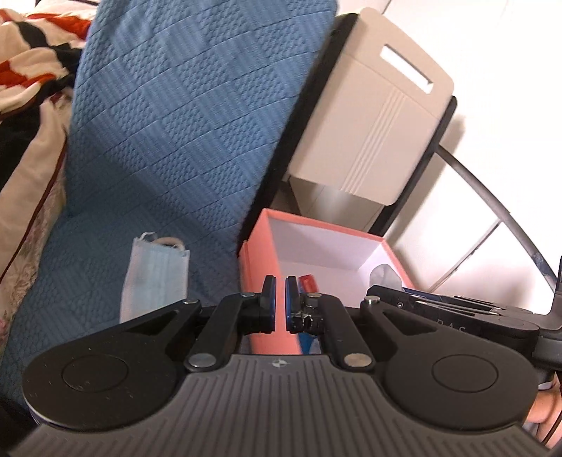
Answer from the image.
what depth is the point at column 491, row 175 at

483 mm

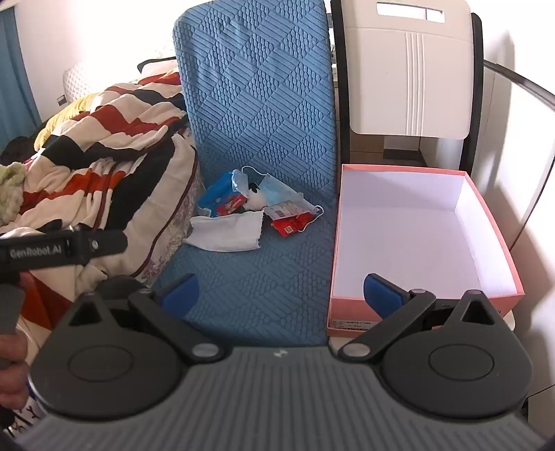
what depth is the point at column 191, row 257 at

565 mm

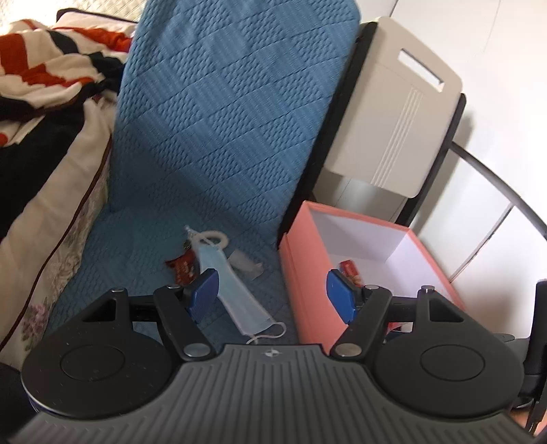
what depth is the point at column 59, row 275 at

267 mm

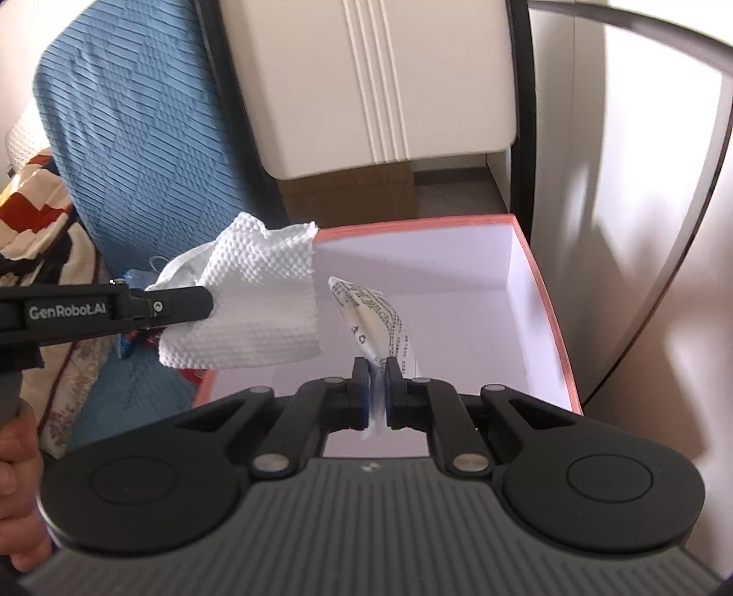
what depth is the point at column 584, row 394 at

445 mm

